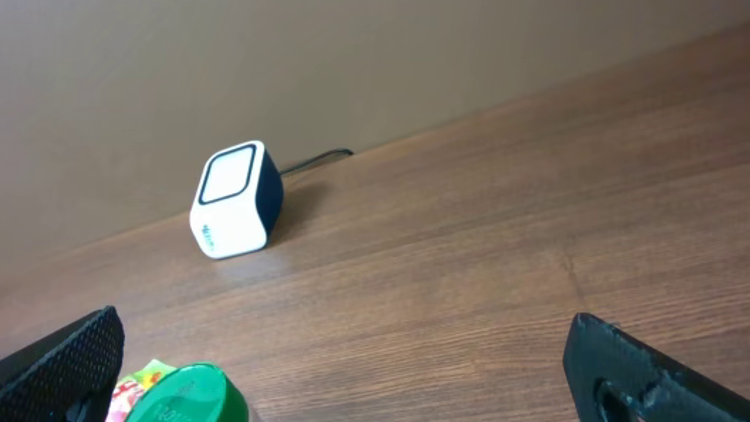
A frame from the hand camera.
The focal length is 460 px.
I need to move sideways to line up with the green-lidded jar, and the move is 78 millimeters to the left.
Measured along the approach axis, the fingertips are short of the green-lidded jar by 94 millimeters.
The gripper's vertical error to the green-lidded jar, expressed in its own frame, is 137 millimeters down.
